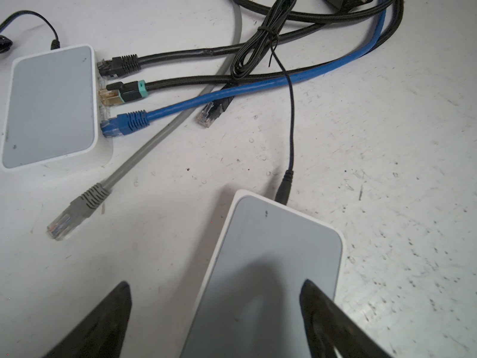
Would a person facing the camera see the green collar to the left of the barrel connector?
no
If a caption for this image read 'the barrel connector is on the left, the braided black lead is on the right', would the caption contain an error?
yes
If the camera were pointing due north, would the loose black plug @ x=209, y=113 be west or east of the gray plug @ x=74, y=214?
east
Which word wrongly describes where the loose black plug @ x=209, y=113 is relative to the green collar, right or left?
left
